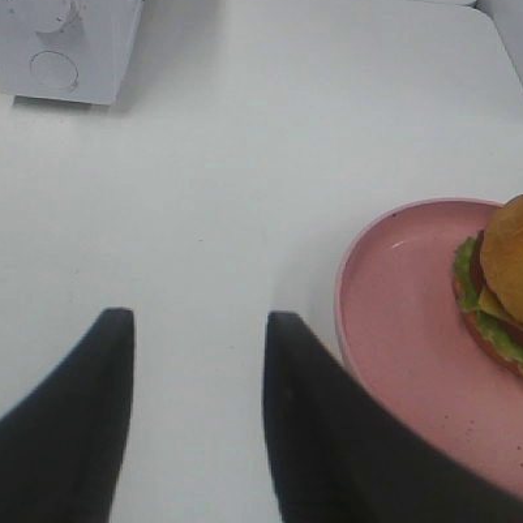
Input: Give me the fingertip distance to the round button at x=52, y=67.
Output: 36 cm.
